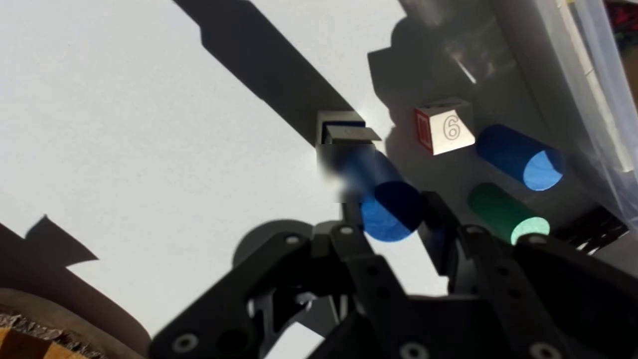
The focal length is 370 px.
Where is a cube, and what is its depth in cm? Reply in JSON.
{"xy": [441, 117], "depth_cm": 24.4}
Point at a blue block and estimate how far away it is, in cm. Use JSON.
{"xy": [521, 156], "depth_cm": 23.9}
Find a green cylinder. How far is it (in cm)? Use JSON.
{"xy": [512, 221], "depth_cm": 25.6}
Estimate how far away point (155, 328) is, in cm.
32.3
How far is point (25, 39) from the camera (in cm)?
22.2
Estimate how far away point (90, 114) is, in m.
0.244
